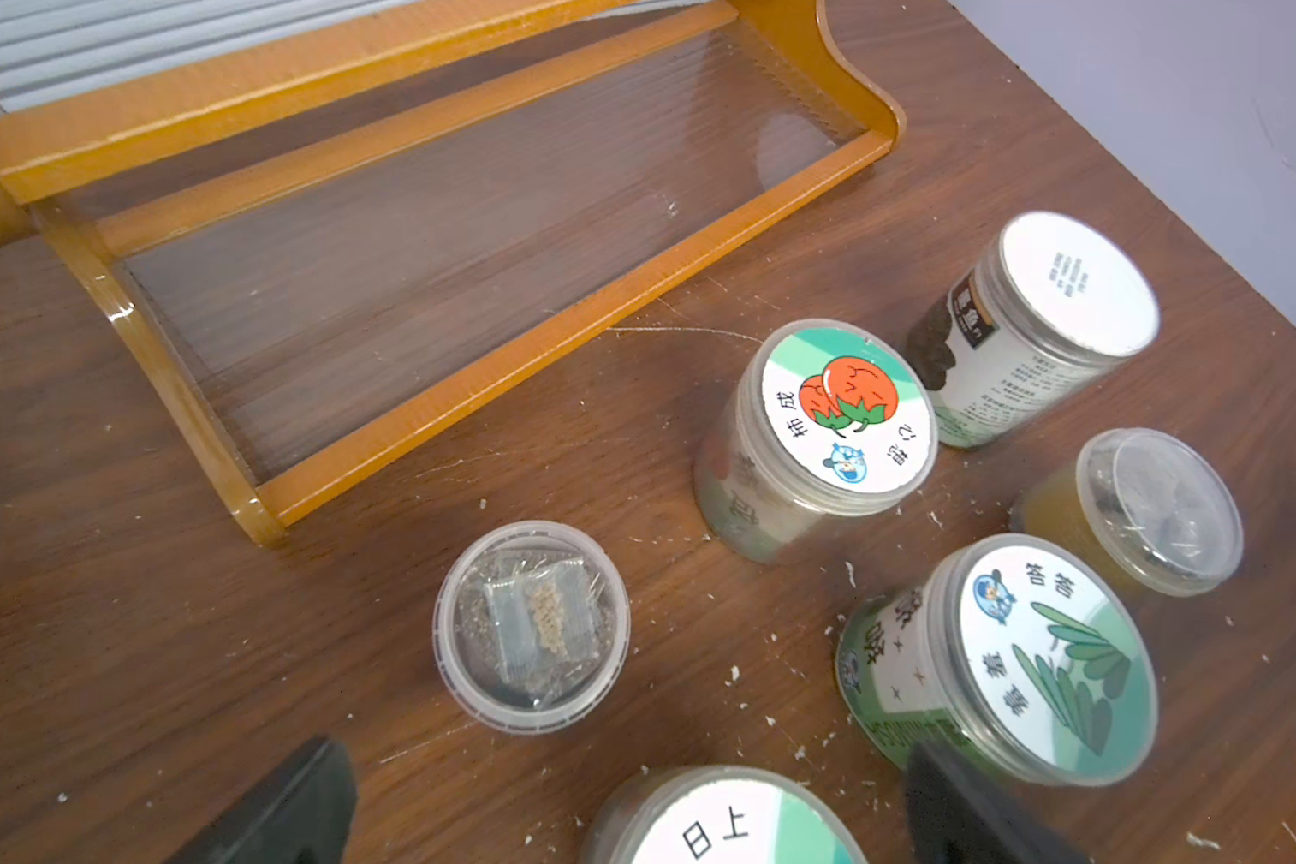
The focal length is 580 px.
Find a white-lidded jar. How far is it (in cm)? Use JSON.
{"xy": [1049, 312], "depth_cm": 27.3}
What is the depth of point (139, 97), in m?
0.154
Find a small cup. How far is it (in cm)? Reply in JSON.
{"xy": [1135, 505], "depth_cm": 27.7}
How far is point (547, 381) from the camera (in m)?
0.321
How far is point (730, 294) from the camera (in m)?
0.371
